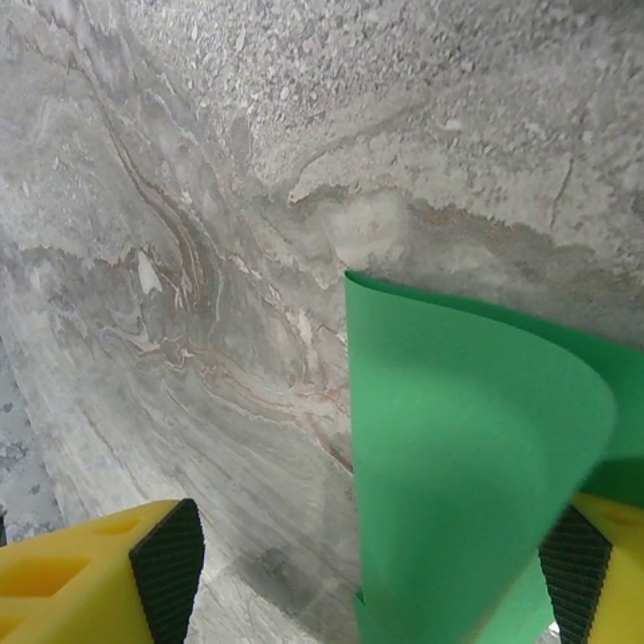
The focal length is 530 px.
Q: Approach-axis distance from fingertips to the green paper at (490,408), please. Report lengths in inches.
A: 0.4
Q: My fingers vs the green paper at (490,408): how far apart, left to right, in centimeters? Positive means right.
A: +2.2
